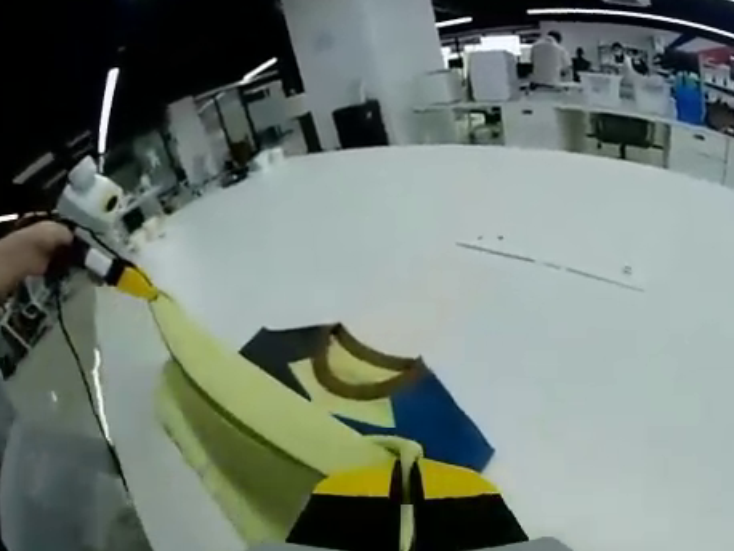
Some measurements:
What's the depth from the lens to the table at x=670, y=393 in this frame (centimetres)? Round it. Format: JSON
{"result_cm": 20}
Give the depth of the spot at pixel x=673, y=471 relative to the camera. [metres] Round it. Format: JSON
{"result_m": 0.15}
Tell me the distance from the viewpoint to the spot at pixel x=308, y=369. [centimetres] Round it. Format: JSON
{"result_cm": 36}
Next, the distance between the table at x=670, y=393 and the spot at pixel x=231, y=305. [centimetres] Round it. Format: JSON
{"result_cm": 61}
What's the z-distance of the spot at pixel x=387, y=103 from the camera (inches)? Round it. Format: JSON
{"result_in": 104}
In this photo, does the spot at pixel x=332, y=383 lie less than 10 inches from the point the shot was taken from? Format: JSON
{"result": false}
